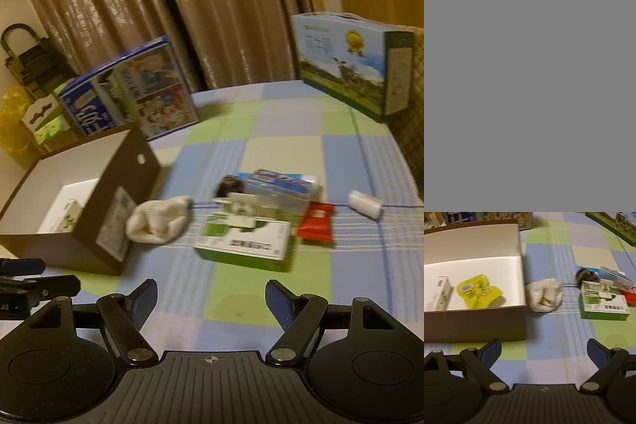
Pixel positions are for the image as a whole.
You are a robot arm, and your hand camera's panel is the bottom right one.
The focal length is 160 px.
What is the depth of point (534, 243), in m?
0.476
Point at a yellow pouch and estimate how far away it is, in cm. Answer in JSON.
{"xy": [477, 290], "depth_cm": 31.9}
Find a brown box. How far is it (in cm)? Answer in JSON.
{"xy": [452, 324], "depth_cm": 20.9}
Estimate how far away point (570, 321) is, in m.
0.334
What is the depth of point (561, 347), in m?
0.298
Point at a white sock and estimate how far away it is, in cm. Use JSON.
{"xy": [545, 294], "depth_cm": 31.7}
